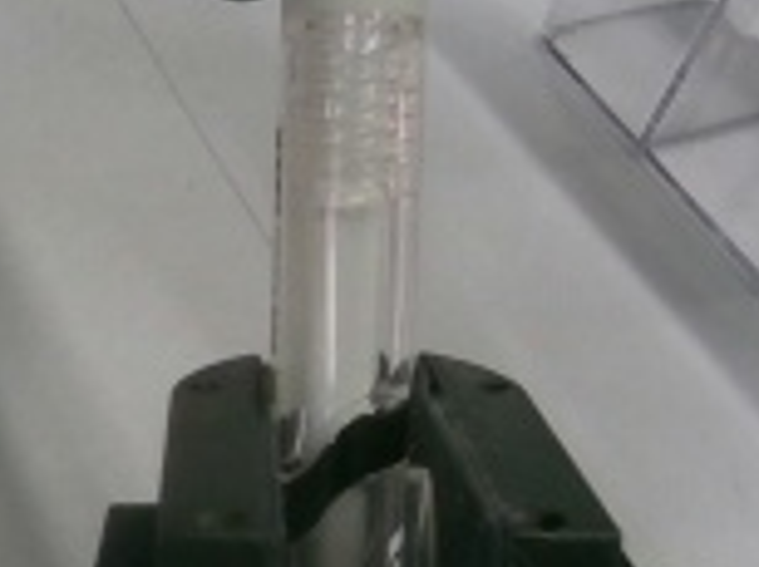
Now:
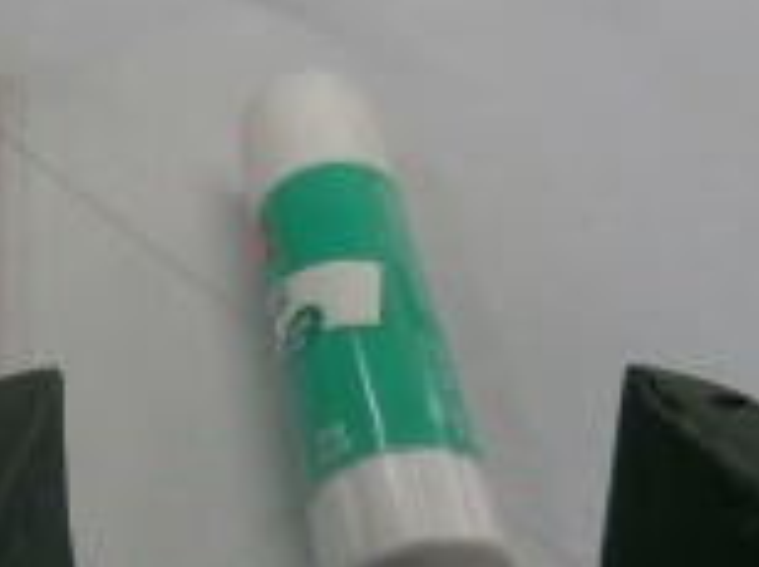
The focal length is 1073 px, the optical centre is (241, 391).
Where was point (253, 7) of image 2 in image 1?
out of view
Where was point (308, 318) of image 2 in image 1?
out of view
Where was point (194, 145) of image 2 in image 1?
out of view
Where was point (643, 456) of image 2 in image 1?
on the gripper
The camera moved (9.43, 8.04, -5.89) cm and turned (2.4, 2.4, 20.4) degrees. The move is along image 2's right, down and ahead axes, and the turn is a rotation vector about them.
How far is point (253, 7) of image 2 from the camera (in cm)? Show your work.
In image 1: out of view, so can't triangulate
Depth: about 24.6 cm
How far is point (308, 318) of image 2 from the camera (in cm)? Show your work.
In image 1: out of view, so can't triangulate
Depth: about 15.7 cm
